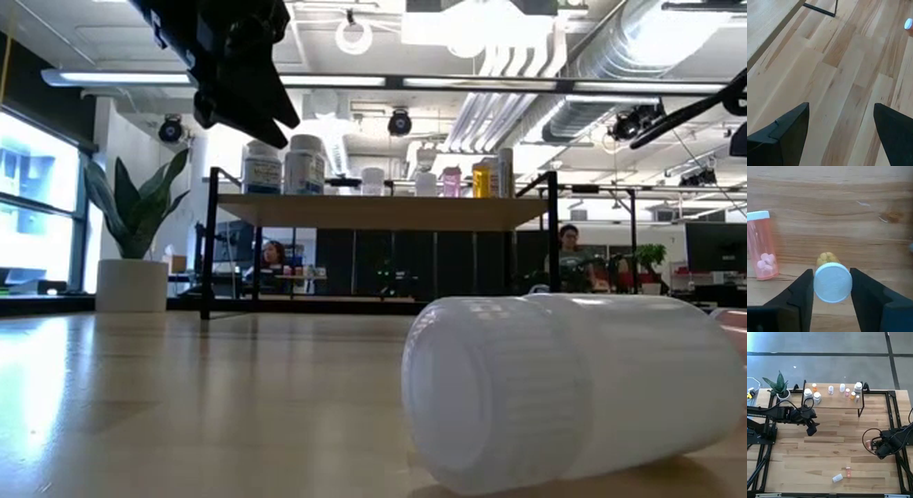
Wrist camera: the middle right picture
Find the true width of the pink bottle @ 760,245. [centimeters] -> 2.9
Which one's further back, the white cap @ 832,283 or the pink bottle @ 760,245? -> pink bottle
